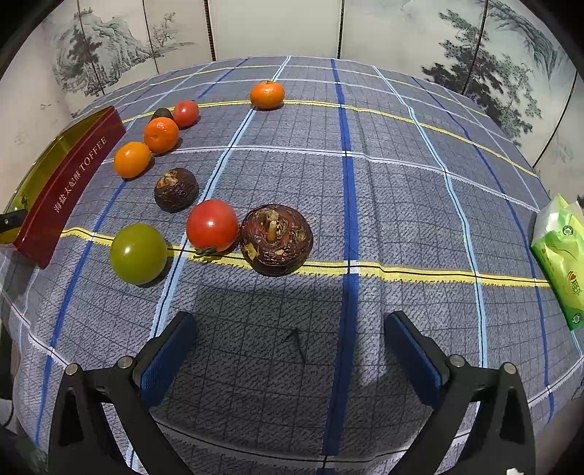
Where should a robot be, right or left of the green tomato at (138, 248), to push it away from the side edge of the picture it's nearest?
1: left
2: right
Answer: 1: left
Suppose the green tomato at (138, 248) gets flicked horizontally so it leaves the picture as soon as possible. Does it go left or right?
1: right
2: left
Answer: 2: left
